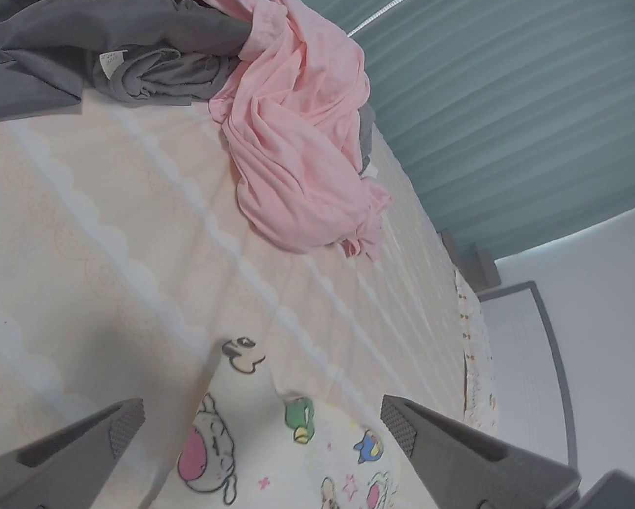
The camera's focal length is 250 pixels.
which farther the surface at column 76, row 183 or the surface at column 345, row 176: The surface at column 345, row 176
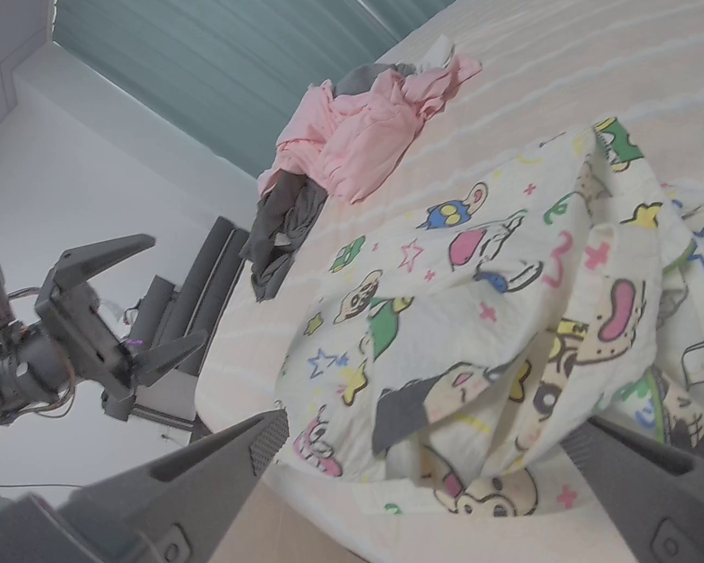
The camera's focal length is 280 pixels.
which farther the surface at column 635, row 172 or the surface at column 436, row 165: The surface at column 436, row 165
